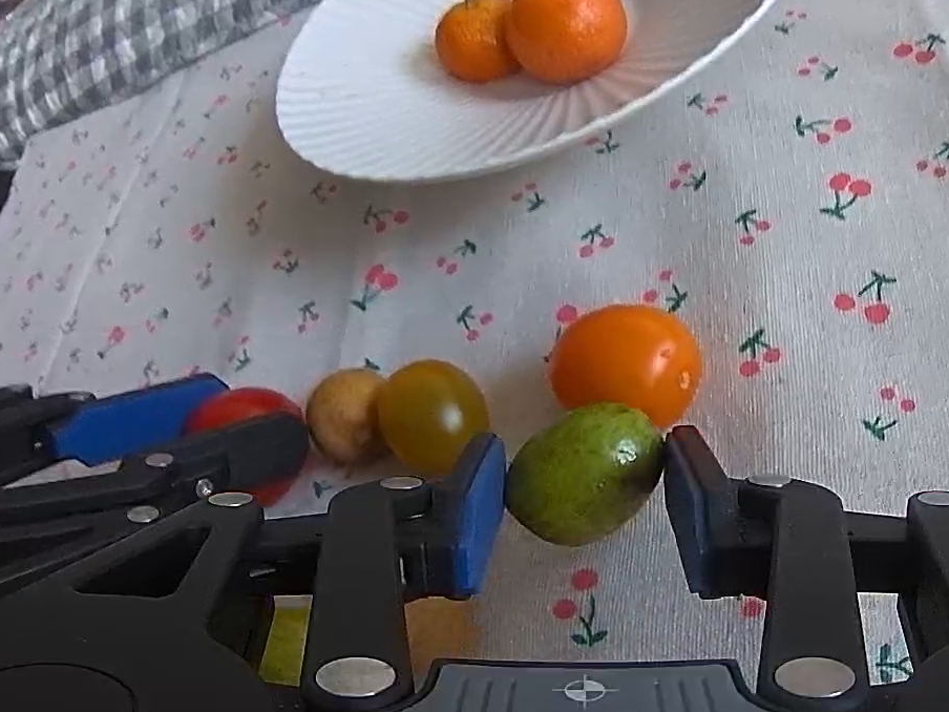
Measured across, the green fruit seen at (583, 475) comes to 29 millimetres.
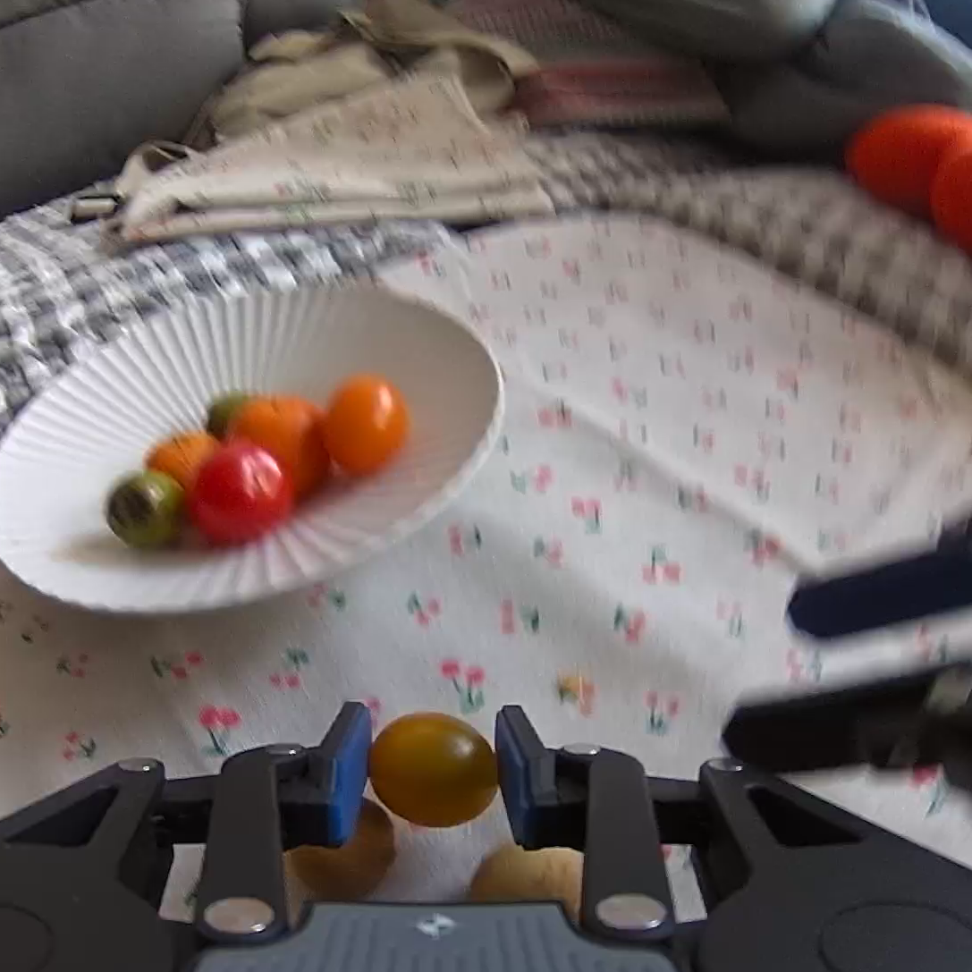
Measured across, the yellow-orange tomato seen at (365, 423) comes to 35 millimetres.
